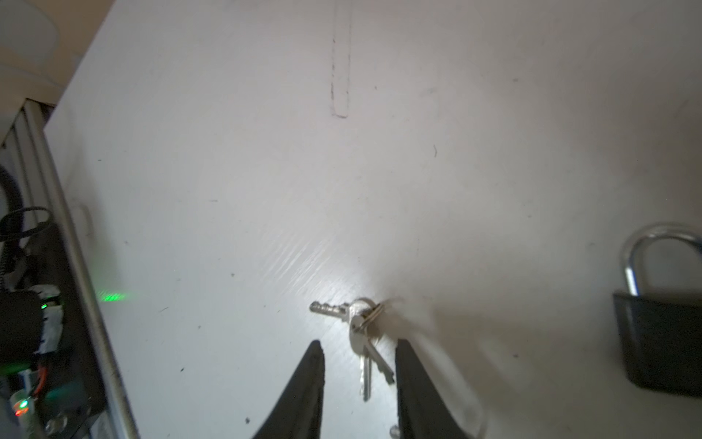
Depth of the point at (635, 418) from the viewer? Close to 0.088 m.
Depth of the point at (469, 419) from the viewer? Close to 0.107 m.
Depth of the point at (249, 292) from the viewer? Close to 0.159 m.
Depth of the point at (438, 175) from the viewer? Close to 0.125 m.
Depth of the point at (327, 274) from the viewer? Close to 0.141 m.
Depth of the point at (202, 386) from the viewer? Close to 0.164 m.
